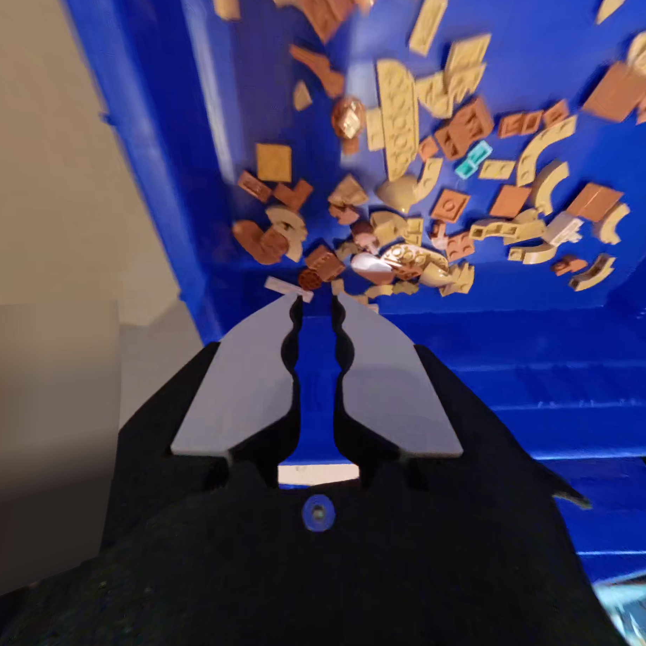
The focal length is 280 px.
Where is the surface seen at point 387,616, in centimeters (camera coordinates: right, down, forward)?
(0.9, 4.0, 4.0)

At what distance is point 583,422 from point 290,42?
23.3cm

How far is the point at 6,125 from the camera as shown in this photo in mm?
130

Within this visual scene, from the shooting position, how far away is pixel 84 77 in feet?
0.40

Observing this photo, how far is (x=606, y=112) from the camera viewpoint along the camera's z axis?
127 millimetres

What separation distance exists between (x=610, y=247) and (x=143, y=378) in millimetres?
368

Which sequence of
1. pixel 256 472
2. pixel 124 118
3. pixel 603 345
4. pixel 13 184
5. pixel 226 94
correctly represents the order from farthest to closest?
pixel 603 345 > pixel 13 184 > pixel 226 94 > pixel 124 118 > pixel 256 472

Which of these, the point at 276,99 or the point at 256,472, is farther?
the point at 276,99

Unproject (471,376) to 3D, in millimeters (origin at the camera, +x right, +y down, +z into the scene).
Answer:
(91, 33, 176)

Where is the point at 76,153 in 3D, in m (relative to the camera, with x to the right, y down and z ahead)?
(-0.125, -0.086, 0.139)

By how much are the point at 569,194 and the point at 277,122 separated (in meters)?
0.16

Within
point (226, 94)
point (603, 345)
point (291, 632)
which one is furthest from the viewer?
point (603, 345)

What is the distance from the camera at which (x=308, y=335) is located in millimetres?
202

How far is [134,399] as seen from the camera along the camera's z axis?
28.0 centimetres

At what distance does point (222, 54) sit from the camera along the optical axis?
0.379ft

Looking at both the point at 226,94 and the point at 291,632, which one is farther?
the point at 226,94

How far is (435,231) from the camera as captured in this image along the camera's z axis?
164mm

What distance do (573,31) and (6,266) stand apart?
1.061 feet

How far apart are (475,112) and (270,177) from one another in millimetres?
100

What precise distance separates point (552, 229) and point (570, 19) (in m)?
0.09

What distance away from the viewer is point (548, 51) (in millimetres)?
118

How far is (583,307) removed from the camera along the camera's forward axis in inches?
8.44

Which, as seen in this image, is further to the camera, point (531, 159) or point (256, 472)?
point (531, 159)
